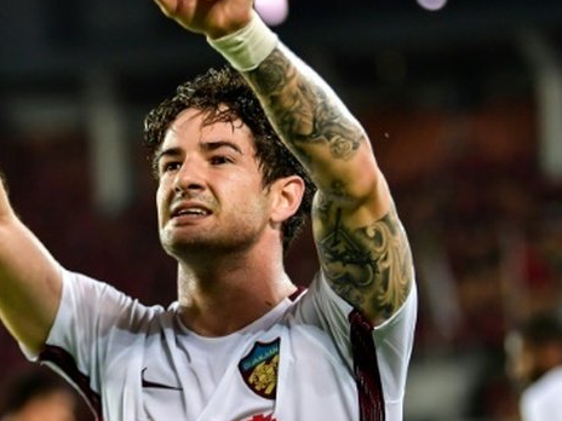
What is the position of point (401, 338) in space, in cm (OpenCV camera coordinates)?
(22, 24, 729)

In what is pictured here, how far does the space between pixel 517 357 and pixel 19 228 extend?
993cm

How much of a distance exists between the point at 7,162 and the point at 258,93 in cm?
5249

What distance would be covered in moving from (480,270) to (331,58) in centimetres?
348

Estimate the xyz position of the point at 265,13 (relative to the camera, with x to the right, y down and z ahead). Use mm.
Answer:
(-138, -1800, 35825)

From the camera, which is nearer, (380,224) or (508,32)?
(380,224)

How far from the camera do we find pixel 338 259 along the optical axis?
711 cm

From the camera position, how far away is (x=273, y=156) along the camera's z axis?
24.5 feet

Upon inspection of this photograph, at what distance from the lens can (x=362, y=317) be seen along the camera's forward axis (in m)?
7.20

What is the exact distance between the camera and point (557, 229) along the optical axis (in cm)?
4772

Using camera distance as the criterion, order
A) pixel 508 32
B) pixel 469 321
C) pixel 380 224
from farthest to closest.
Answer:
1. pixel 469 321
2. pixel 508 32
3. pixel 380 224

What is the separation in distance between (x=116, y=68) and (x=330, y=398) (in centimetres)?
3258

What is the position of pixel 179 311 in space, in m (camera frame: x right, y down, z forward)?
(-0.20, 0.20, 7.72)

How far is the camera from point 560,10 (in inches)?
1401

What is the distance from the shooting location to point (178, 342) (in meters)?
7.55

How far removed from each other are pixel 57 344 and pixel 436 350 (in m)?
39.9

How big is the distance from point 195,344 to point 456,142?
159 ft

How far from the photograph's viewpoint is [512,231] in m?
49.2

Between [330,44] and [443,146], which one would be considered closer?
[330,44]

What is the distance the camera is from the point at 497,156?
54.9m

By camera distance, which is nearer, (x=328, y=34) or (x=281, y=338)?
(x=281, y=338)

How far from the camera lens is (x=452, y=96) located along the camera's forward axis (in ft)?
185

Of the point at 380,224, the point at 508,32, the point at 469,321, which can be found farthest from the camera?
the point at 469,321
